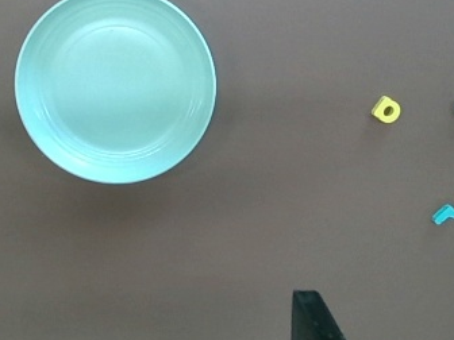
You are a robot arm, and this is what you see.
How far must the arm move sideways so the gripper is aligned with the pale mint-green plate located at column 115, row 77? 4.8 centimeters to the left.
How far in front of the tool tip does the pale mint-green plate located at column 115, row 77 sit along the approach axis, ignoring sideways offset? Approx. 37.6 centimeters.
